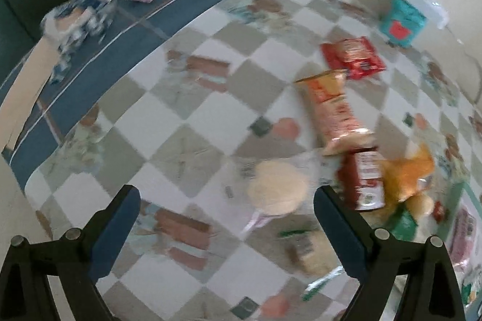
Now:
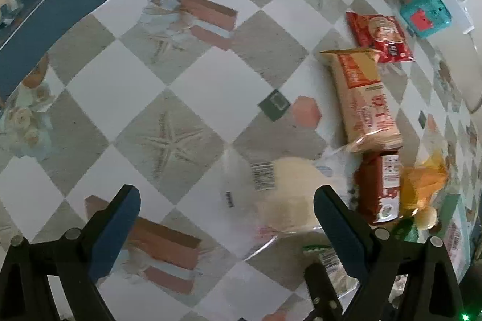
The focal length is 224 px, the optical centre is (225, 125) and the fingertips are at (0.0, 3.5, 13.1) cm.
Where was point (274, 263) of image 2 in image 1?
[270, 245]
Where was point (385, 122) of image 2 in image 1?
[350, 125]
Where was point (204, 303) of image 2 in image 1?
[214, 279]
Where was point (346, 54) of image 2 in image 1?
[313, 79]
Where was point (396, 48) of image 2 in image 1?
[368, 63]
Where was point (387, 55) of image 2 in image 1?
[361, 71]
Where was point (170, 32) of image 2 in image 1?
[183, 85]
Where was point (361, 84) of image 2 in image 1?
[327, 99]
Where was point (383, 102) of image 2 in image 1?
[346, 109]
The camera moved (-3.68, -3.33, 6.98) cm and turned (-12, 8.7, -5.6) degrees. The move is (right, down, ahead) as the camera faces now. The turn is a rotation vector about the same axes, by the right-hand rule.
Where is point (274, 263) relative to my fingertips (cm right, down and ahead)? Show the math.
Match in image 1: (270, 245)
Lens distortion: too large to triangulate
Depth ≈ 15.5 cm
Right of the camera ≈ 4.0 cm
Down from the camera ≈ 11.4 cm
Offset = (right, down, depth) - fingertips = (4.0, 11.4, 15.5) - (0.0, 3.5, 13.1) = (4.0, 7.9, 2.4) cm
Between the fingers? no
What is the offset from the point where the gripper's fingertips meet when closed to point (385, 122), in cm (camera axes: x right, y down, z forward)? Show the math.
Match in image 1: (350, 125)
Lens distortion: too large to triangulate
Depth ≈ 16.2 cm
Right of the camera ≈ 14.3 cm
Down from the camera ≈ -0.3 cm
Offset = (right, down, depth) - fingertips = (14.3, -0.3, 16.2) - (0.0, 3.5, 13.1) = (14.3, -3.8, 3.1) cm
Between the fingers? no
